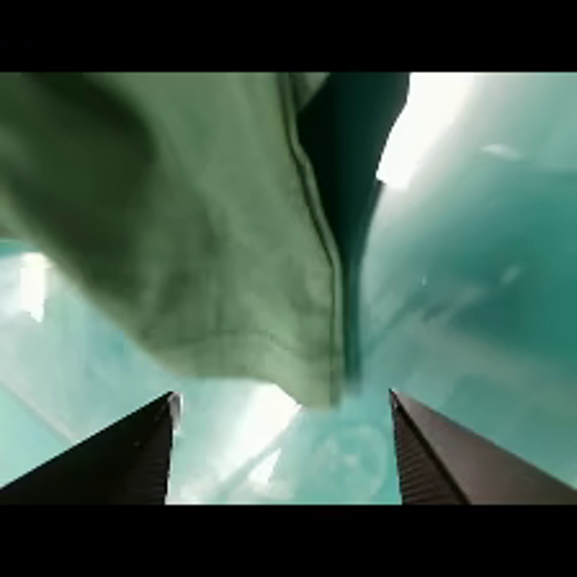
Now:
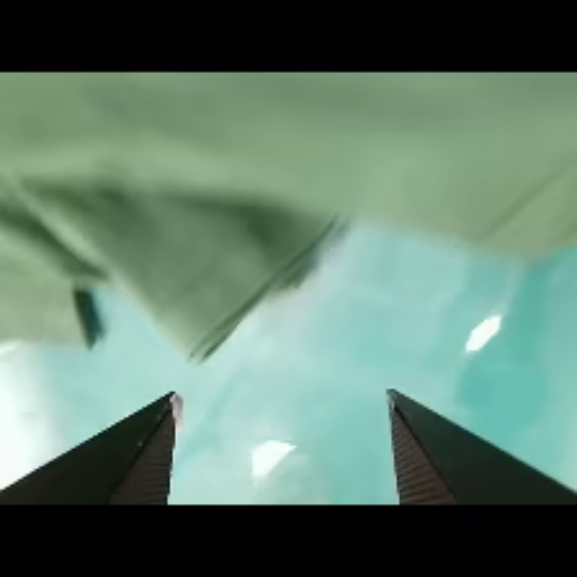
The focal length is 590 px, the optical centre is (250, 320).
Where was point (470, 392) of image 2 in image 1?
out of view
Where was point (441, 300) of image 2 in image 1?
out of view
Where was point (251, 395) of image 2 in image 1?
out of view
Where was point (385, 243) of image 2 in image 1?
out of view
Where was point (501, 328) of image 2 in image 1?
out of view
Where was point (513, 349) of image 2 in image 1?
out of view
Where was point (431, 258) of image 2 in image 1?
out of view
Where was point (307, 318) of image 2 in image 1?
out of view
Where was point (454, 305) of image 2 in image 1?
out of view
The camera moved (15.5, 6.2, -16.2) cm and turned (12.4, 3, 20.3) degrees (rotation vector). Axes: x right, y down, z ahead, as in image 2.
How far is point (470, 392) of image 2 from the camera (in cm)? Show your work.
Match in image 1: out of view, so can't triangulate
Depth by eye: about 30.4 cm
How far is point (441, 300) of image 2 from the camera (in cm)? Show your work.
Match in image 1: out of view, so can't triangulate
Depth by eye: about 28.8 cm
